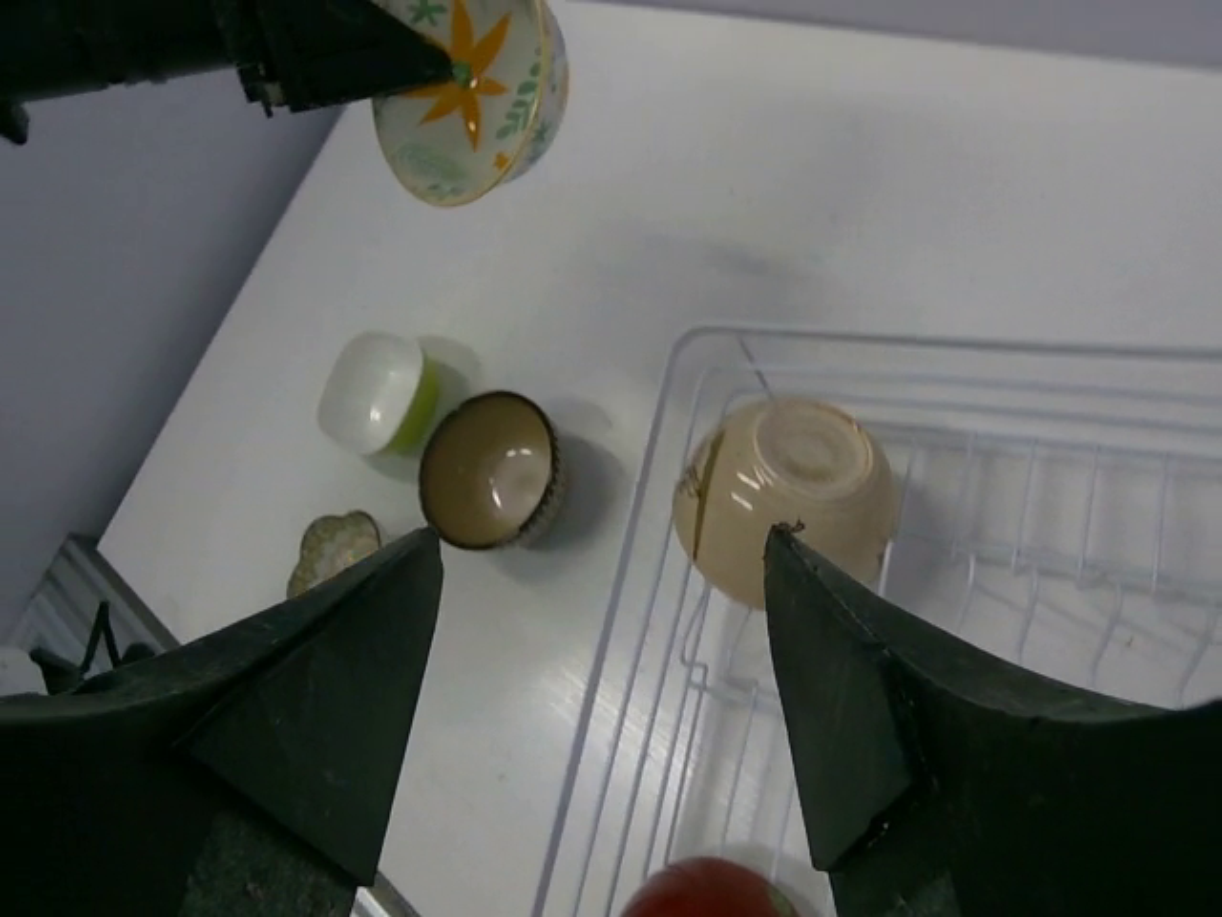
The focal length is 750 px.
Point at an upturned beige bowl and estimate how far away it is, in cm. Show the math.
Location: (787, 497)
Opposite edges: (674, 525), (890, 470)
Size in pixels = sqrt((890 - 674)^2 + (525 - 470)^2) = 223 px
Physical size ≈ 10.9 cm
Distance = focal length * physical size / size in pixels = 750 * 10.9 / 223 = 36.7 cm
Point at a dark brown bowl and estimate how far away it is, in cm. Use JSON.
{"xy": [491, 469], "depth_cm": 56.3}
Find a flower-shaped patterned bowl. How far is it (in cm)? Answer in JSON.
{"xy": [335, 551], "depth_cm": 60.9}
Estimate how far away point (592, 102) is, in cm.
64.5
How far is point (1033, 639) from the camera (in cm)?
39.3
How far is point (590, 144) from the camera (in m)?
0.63
